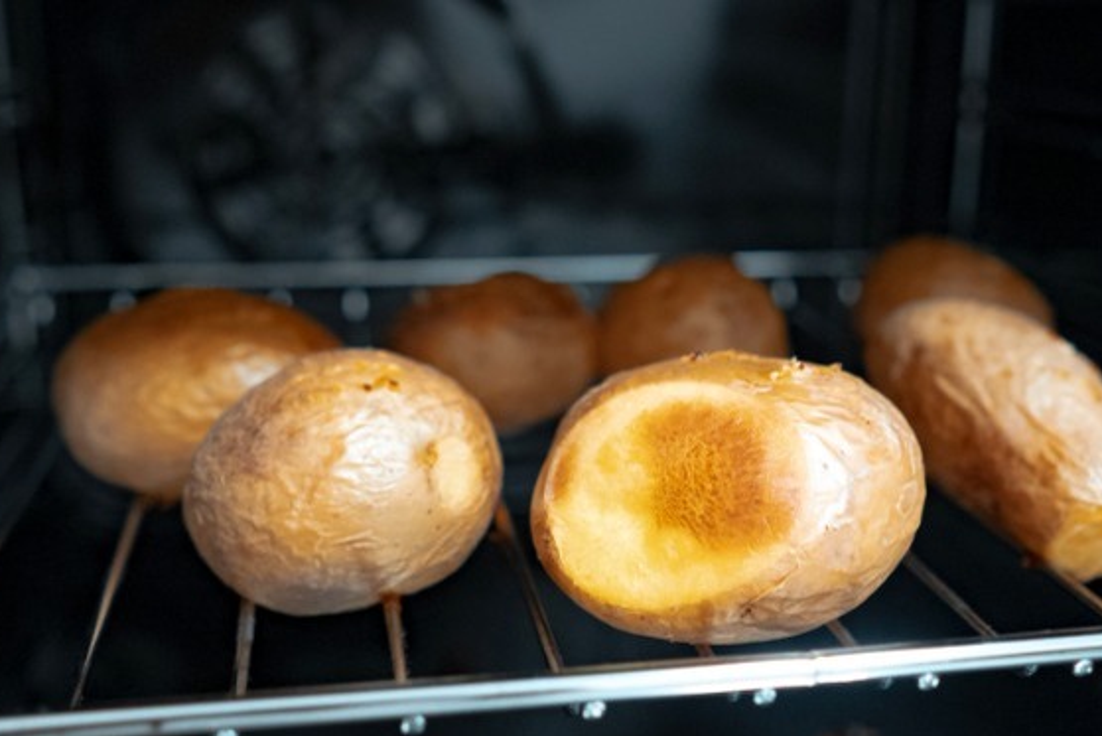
When you look at this photo, can you tell me which of the two, the golden brown potato at pixel (728, 498) or the spot at (1028, 139), is positioned farther away from the camera that took it? Reply in plain English.
Answer: Of the golden brown potato at pixel (728, 498) and the spot at (1028, 139), the one with the larger depth is the spot at (1028, 139).
What's the z-distance of the wire rack bar at pixel (413, 269) from the camera? Reply in plain English.
Answer: The estimated depth of the wire rack bar at pixel (413, 269) from the camera is 891 millimetres.
Depth estimate for the spot at (754, 508), please. Reply in plain English.
Answer: The range from the camera to the spot at (754, 508) is 567 millimetres.
Work out how much farther the spot at (2, 2) lies from the camera than the spot at (913, 334) does. Reply in plain English.
Answer: In this image, the spot at (2, 2) is behind the spot at (913, 334) by roughly 137 millimetres.
From the wire rack bar at pixel (413, 269), how far is the spot at (1028, 139)? Reply in plain English.
Answer: The distance separating the wire rack bar at pixel (413, 269) and the spot at (1028, 139) is roughly 263 millimetres.
